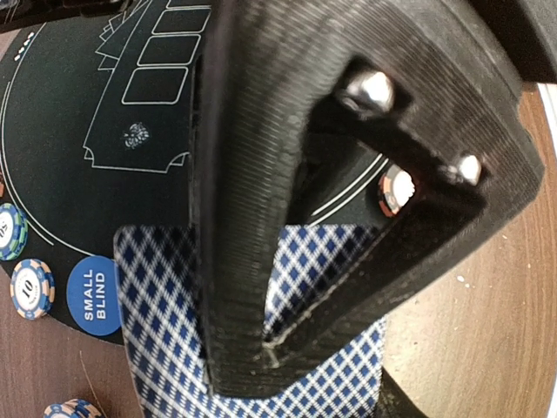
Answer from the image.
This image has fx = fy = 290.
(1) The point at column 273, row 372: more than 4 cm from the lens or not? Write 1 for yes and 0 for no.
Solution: 1
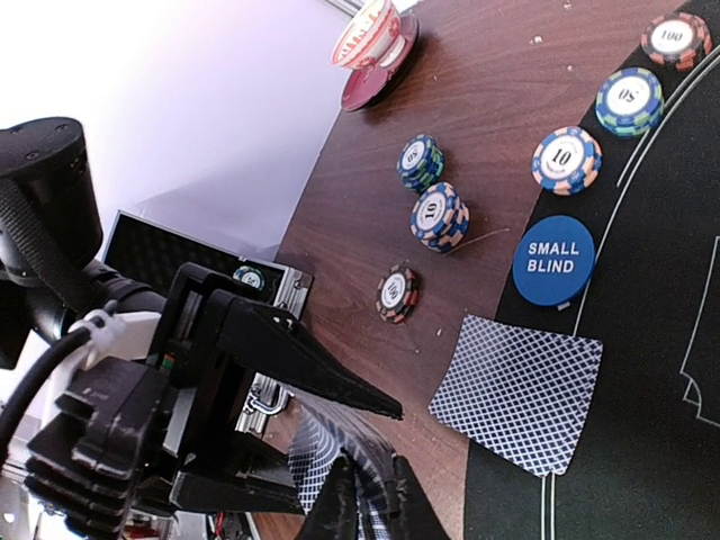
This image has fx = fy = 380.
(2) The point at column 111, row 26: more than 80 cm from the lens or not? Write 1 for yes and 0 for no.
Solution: 0
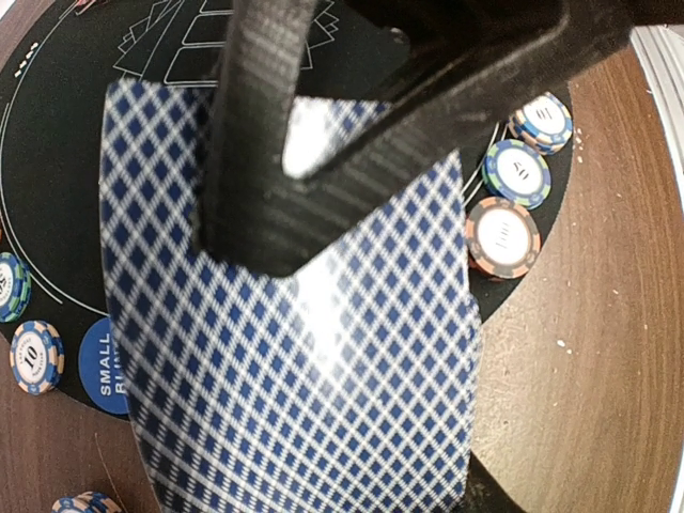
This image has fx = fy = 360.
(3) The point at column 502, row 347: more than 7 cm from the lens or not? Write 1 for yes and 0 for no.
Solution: 1
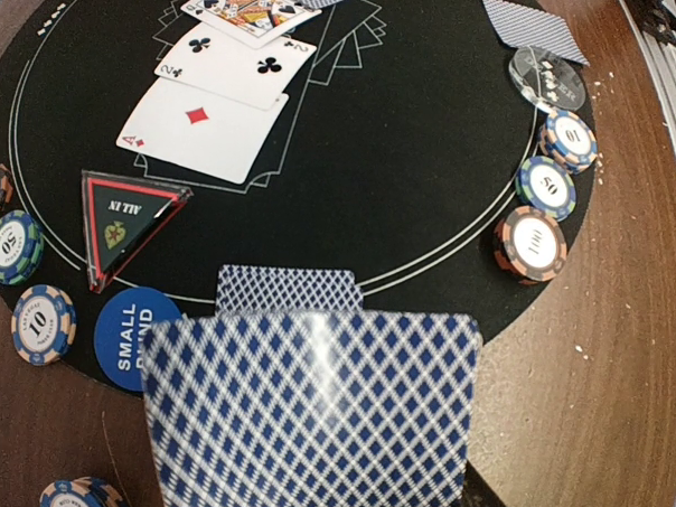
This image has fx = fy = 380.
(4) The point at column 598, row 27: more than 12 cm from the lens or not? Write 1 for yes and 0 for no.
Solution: 1
